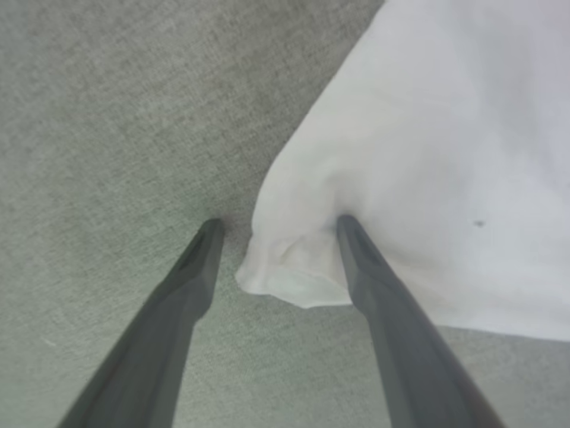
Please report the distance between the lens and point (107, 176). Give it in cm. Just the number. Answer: 10.1
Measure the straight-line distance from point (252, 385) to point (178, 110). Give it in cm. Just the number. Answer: 11.9
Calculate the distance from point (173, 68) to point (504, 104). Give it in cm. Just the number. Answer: 9.6
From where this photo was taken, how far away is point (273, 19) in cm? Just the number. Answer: 7.7
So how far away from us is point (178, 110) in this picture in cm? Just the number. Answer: 8.9
